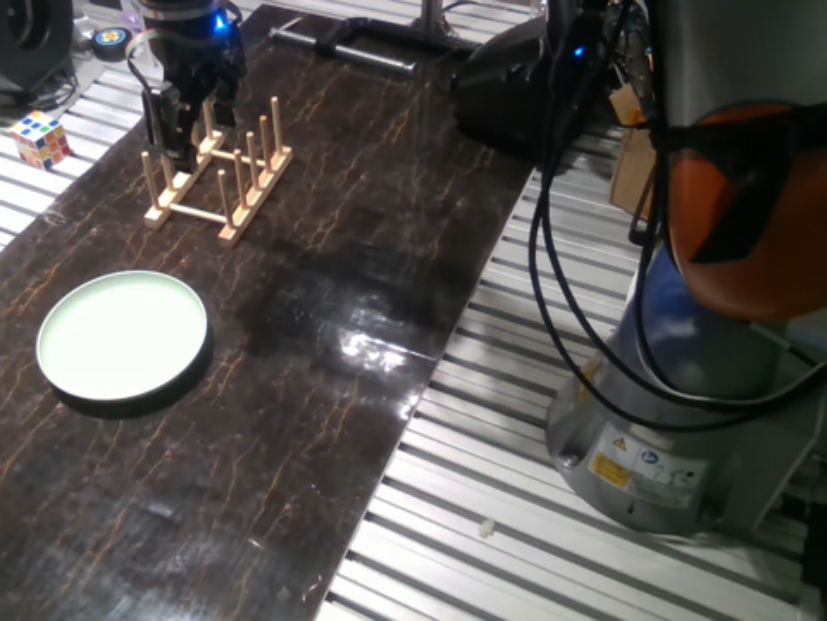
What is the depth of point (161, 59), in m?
0.72
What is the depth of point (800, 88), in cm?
43.5
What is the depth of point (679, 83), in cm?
48.2
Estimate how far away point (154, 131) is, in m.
0.75
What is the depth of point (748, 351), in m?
0.52
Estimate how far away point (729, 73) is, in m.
0.45
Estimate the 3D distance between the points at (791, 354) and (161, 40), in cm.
55.2
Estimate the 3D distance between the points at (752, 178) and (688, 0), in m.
0.11
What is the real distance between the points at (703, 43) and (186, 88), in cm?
44.7
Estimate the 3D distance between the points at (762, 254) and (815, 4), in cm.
13.9
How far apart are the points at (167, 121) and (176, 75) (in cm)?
4.3
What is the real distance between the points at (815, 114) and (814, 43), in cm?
3.8
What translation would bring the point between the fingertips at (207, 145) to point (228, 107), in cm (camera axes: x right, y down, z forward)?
2.1, -4.2, 0.8
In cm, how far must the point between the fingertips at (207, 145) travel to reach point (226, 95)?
5.5
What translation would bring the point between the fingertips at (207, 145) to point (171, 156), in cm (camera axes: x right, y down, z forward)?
-2.9, 2.0, -4.8
